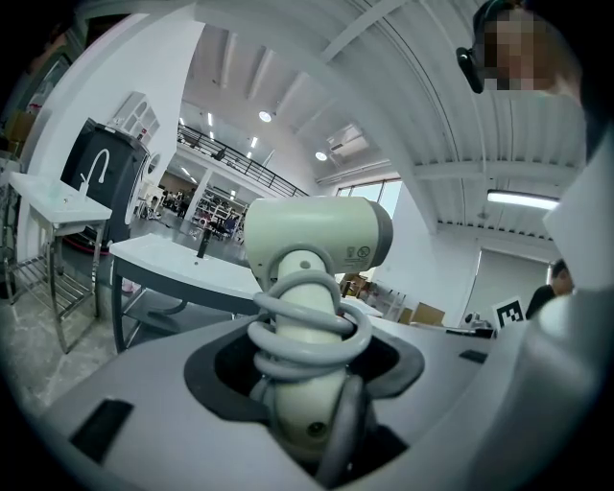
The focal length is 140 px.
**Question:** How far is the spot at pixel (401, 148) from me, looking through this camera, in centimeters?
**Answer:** It's roughly 143.9 cm from the lens.

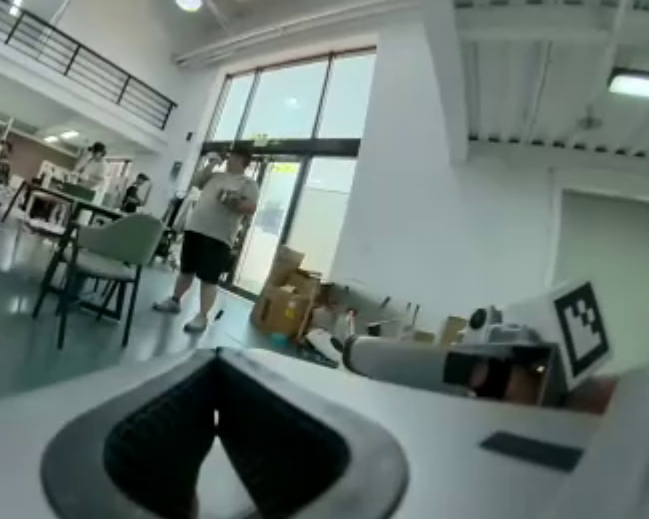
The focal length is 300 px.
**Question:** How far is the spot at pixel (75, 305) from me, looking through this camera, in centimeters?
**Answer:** It's roughly 159.0 cm from the lens.

